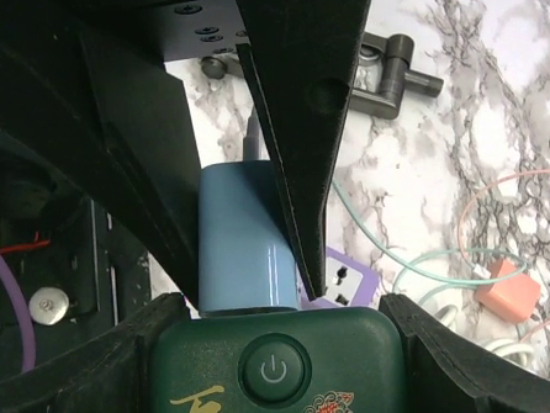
what depth is the spot at (x=206, y=107) at
(Unit: mm) Answer in a sentence.
Answer: Its depth is about 472 millimeters.
In the actual world, the spot at (x=206, y=107) is how far from the spot at (x=122, y=398) in mm? Tell me briefly.
Answer: Best guess: 401 millimeters.
i need the depth for the spot at (x=179, y=380)
(Unit: mm) Answer in a sentence.
Answer: The depth is 101 millimeters.
In this picture, how far from the camera is the spot at (x=119, y=165) in mm? Answer in a sentence.
Answer: It's roughly 107 millimeters from the lens.
What is the depth value of the spot at (x=395, y=344) in mm? Answer in a sentence.
Answer: It's roughly 102 millimeters from the lens.
The spot at (x=122, y=398) nearer to the lens than the spot at (x=405, y=301)? Reply YES or NO.
Answer: YES.
